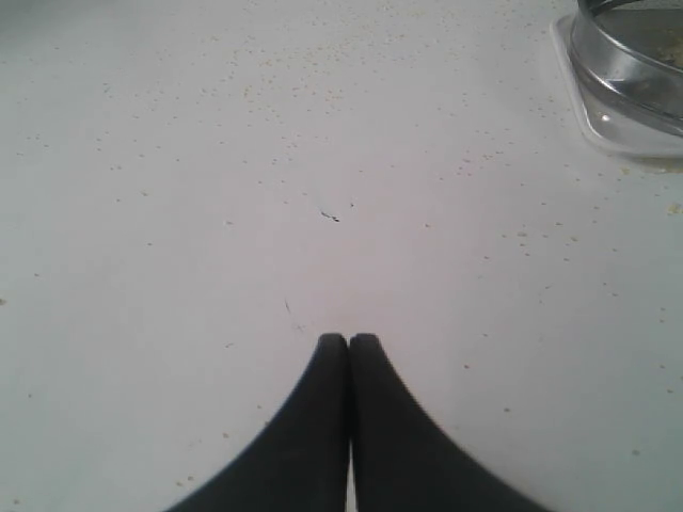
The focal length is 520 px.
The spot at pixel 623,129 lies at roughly 35.8 centimetres from the camera.
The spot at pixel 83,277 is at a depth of 30.0 centimetres.
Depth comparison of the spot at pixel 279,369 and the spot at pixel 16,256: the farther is the spot at pixel 16,256.
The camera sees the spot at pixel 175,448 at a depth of 23.0 centimetres.
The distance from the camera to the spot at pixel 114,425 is 23.9 centimetres.
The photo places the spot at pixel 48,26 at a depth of 54.0 centimetres.
